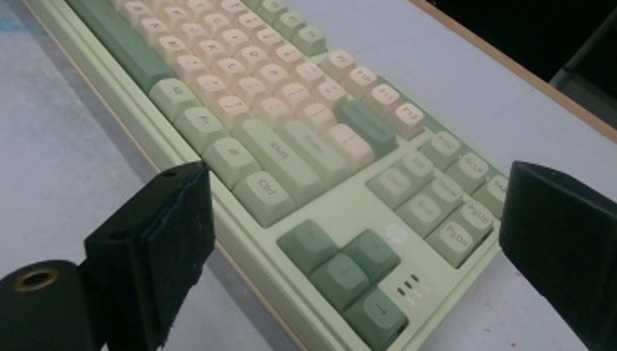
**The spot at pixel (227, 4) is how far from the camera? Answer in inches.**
10.1 inches.

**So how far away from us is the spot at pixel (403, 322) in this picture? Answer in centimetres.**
14.9 centimetres.

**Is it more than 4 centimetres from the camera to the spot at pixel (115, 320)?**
Yes.

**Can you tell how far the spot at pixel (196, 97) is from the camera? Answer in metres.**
0.201 metres.

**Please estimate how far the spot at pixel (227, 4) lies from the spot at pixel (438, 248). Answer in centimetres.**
19.8 centimetres.

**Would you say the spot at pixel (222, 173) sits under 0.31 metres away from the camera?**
Yes.

